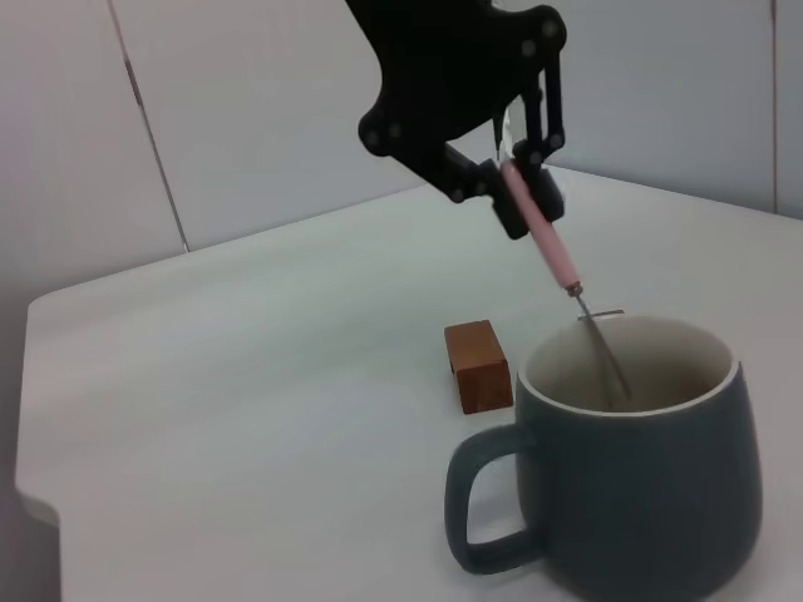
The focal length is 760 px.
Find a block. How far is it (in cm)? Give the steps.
Position in the image: (477, 368)
Edge pixels: (453, 372), (505, 360)
Size in pixels = √((505 − 453)² + (372 − 360)²) = 53 px
True size ≈ 3.0 cm
Distance from the camera = focal length × true size ÷ size in pixels = 760 × 3.0 ÷ 53 = 43.0 cm
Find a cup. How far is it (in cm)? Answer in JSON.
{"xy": [651, 501], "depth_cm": 26.7}
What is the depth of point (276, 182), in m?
0.852
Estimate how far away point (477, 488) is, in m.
0.369
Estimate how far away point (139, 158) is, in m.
0.779
